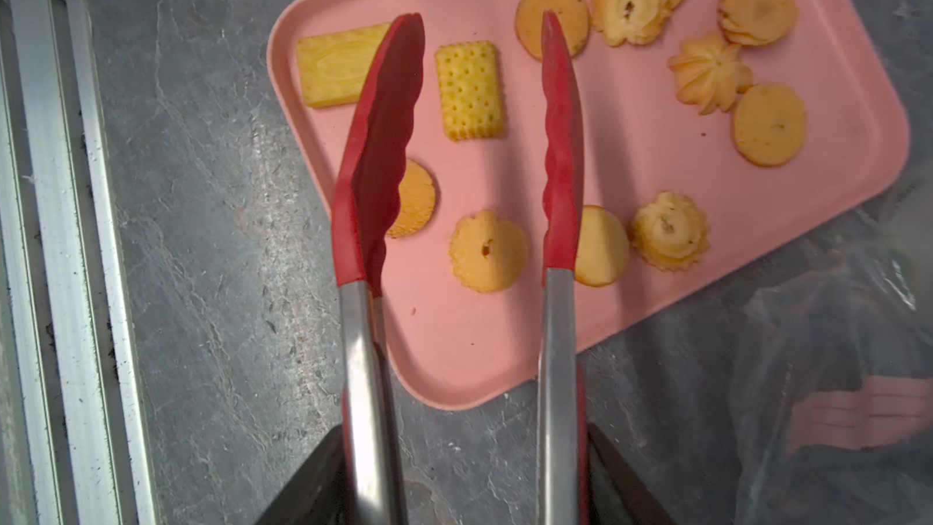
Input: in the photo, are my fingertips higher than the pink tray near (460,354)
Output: no
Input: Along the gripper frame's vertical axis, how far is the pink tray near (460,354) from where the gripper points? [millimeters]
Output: down by 60 mm
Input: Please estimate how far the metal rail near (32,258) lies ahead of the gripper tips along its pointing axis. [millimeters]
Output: roughly 118 mm
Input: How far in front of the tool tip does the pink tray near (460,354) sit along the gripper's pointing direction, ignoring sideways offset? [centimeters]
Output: roughly 9.8 cm
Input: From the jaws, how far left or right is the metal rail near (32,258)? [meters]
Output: left by 0.237 m
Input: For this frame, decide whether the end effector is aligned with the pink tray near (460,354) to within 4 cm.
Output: no
